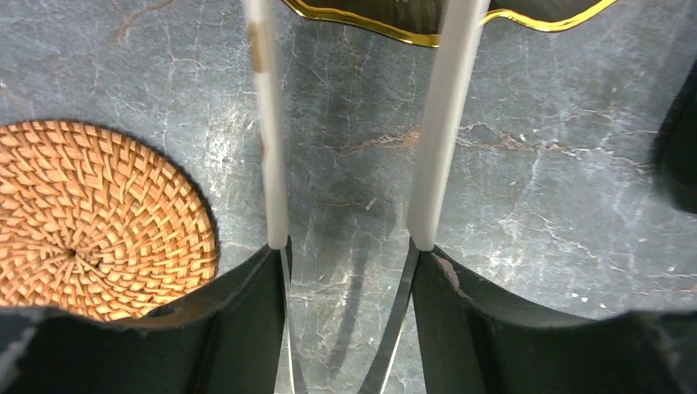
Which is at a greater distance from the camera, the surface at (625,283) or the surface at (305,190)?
surface at (625,283)
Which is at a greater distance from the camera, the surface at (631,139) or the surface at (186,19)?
surface at (631,139)
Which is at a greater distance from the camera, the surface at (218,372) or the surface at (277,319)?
surface at (277,319)
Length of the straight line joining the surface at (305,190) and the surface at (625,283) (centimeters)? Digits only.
18.6
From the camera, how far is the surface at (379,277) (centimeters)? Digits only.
17.3
